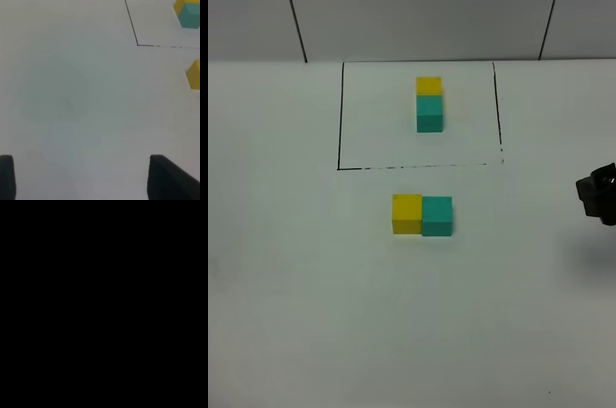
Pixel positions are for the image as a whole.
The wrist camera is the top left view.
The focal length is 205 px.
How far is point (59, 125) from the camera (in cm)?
30.1
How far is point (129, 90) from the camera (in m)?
0.34
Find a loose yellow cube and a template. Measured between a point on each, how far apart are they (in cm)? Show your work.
Loose yellow cube: pixel (198, 74), depth: about 34.0 cm
Template: pixel (189, 12), depth: about 41.9 cm
Offset across the image: about 13.5 cm
Depth offset = 41.9 - 34.0 = 7.9 cm
Total distance = sqrt(offset across the image^2 + depth offset^2) = sqrt(13.5^2 + 7.9^2) = 15.6 cm
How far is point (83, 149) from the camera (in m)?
0.28
